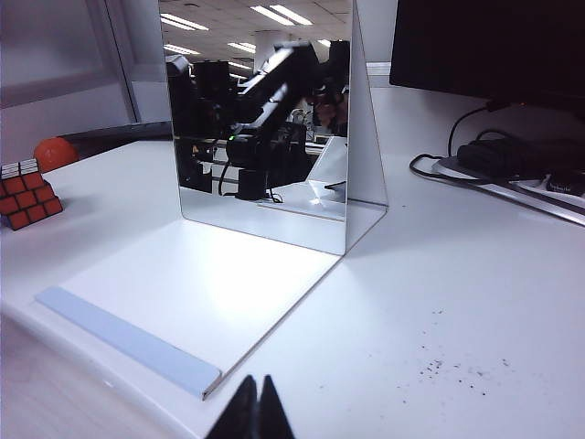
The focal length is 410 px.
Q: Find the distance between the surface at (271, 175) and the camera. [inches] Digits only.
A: 14.4
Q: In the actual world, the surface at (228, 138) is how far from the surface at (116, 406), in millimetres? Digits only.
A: 225
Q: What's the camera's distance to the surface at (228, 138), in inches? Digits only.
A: 14.5
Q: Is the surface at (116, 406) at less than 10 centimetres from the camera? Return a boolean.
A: False
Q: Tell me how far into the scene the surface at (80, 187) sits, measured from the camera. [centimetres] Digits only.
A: 56.9
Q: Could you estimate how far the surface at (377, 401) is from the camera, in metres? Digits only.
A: 0.223
